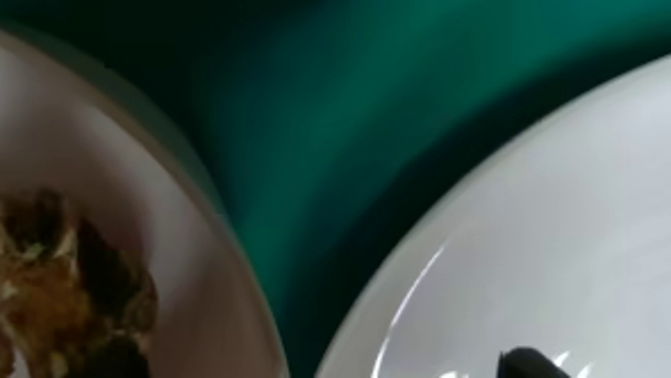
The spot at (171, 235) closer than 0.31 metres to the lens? yes
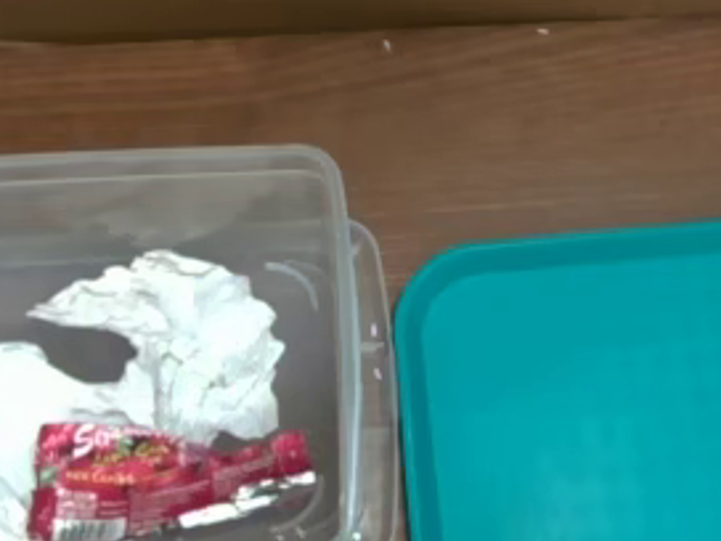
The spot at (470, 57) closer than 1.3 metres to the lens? yes
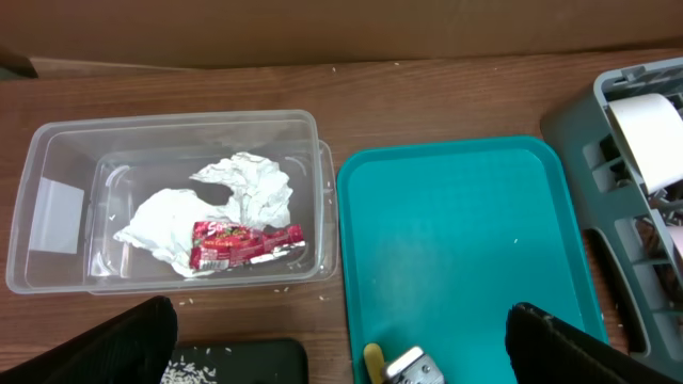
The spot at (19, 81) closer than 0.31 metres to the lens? no
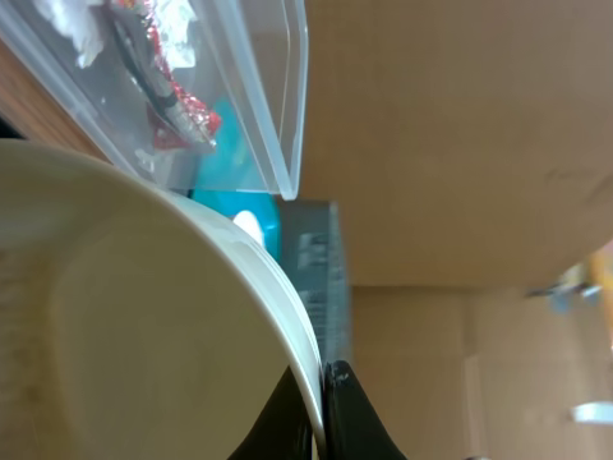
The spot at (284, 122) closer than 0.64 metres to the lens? yes
